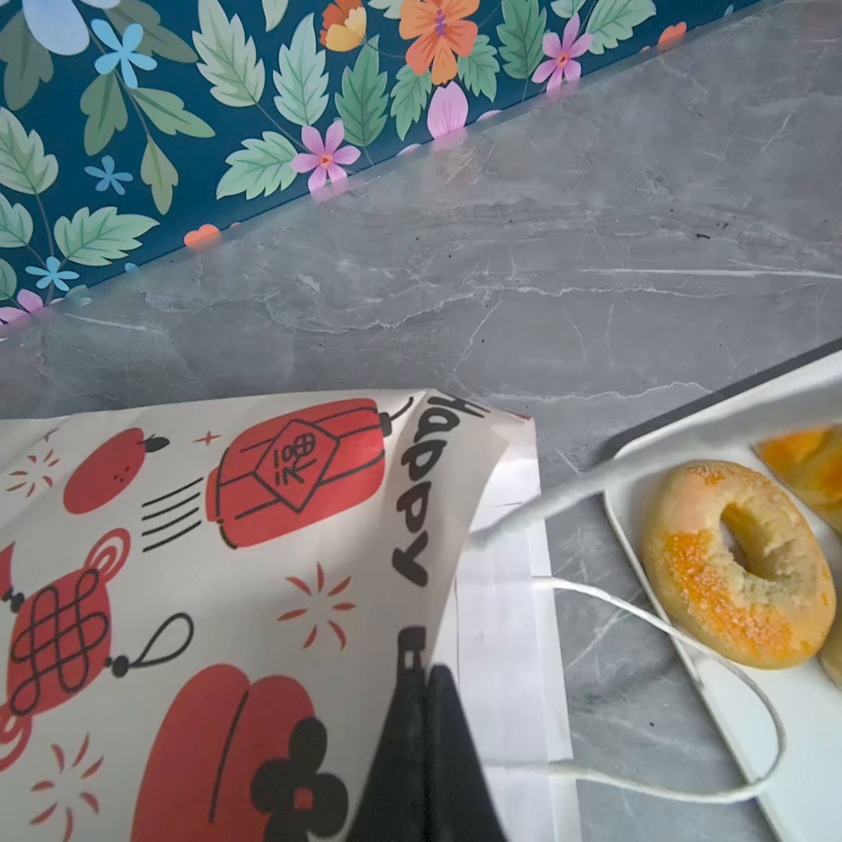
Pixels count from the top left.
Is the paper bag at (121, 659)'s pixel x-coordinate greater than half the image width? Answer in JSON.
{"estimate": "no"}
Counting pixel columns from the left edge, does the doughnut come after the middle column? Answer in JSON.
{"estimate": "yes"}
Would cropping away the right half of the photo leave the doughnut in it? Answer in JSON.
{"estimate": "no"}
